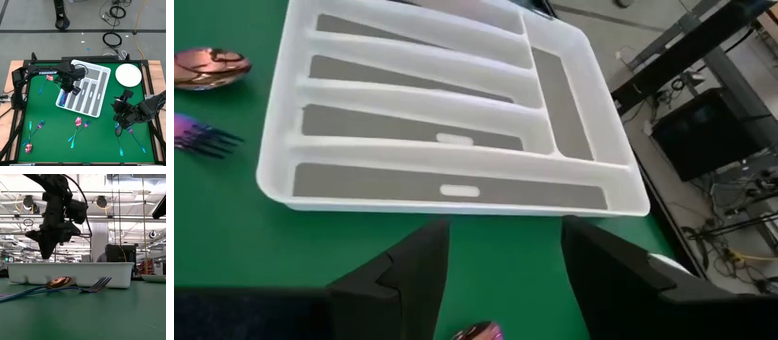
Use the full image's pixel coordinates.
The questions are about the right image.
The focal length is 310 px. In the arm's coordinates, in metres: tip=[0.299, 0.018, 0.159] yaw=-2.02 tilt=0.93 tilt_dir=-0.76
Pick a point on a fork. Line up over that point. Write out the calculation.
Fork: at (201, 132)
Going straight down, the gripper lands at: (411, 289)
Offset right in the picture ~ -0.170 m
Offset up in the picture ~ 0.097 m
Picture right, in the arm's axes = (cos(yaw), sin(yaw)) = (cos(-2.02), sin(-2.02)) = (-0.434, -0.901)
Picture up, in the arm's axes = (-sin(yaw), cos(yaw)) = (0.901, -0.434)
Move = offset right * picture right + offset up * picture up = -0.170 * (-0.434, -0.901) + 0.097 * (0.901, -0.434) = (0.161, 0.111) m
New position = tip + move = (0.299, 0.018) + (0.161, 0.111) = (0.460, 0.129) m
Length of the move = sqrt(0.161**2 + 0.111**2) = 0.196 m
Already lined up (within 0.02 m)? 0.196 >= 0.02, so no
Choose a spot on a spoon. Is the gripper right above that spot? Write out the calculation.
Spoon: at (208, 65)
Going straight down, the gripper lands at: (411, 289)
Offset right in the picture ~ -0.178 m
Offset up in the picture ~ 0.144 m
Picture right, in the arm's axes = (cos(yaw), sin(yaw)) = (cos(-2.02), sin(-2.02)) = (-0.434, -0.901)
Picture up, in the arm's axes = (-sin(yaw), cos(yaw)) = (0.901, -0.434)
Move = offset right * picture right + offset up * picture up = -0.178 * (-0.434, -0.901) + 0.144 * (0.901, -0.434) = (0.207, 0.098) m
New position = tip + move = (0.299, 0.018) + (0.207, 0.098) = (0.506, 0.116) m
Length of the move = sqrt(0.207**2 + 0.098**2) = 0.229 m
Lined up (within 0.02 m)? 0.229 >= 0.02, so no
